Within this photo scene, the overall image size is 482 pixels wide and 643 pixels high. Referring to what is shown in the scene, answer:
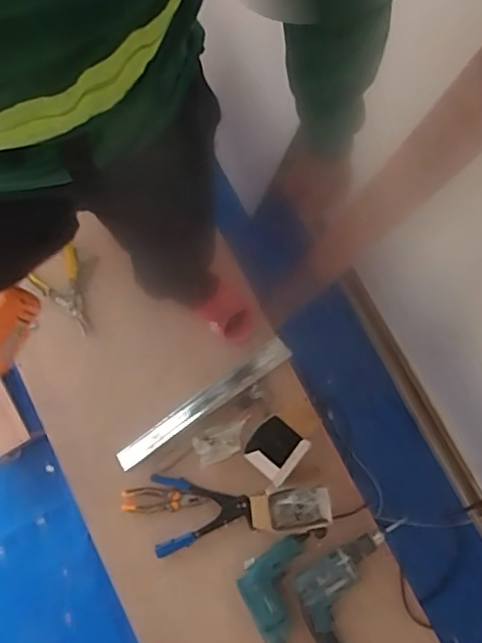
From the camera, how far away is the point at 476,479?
1772 mm

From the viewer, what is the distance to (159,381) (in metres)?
1.35

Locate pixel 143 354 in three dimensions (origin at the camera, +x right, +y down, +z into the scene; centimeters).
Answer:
(-23.8, 7.9, 135.9)

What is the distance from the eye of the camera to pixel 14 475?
1935mm

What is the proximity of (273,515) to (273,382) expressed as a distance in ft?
0.97

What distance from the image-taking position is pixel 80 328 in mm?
1345

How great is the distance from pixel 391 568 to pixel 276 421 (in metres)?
0.40

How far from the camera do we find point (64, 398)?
1.32 m

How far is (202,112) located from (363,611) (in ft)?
3.55

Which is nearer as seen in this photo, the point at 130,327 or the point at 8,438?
the point at 130,327

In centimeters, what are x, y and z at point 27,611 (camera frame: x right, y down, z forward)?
(-69.7, 94.4, 187.2)

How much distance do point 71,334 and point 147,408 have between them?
25.5 centimetres

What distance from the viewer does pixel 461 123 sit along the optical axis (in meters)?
0.78

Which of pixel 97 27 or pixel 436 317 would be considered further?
pixel 436 317

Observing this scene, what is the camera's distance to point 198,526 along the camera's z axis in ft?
4.22

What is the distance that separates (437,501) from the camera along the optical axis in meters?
1.85

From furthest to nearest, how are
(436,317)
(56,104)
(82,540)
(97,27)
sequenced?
1. (82,540)
2. (436,317)
3. (56,104)
4. (97,27)

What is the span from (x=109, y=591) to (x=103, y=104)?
189.1cm

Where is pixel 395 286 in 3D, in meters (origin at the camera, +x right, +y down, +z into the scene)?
(0.512, -0.116, 1.847)

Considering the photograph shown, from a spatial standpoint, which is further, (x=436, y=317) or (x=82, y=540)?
(x=82, y=540)

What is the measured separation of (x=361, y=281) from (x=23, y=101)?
1741mm

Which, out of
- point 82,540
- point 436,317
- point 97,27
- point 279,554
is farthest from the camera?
point 82,540

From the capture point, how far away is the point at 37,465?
1942 millimetres
